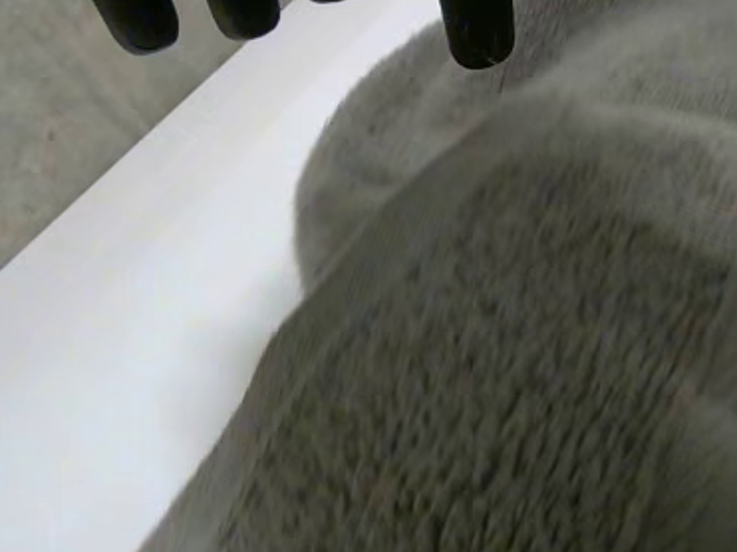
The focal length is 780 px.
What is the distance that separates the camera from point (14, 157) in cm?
50.1

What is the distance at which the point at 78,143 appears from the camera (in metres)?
0.521

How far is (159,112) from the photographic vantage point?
1.799 feet

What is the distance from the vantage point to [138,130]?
541 mm

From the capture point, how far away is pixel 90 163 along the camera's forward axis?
0.526 meters

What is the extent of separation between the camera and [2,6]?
1.595ft

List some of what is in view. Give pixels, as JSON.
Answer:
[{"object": "towel", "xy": [513, 417]}]

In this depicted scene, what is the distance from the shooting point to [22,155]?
50.3 cm
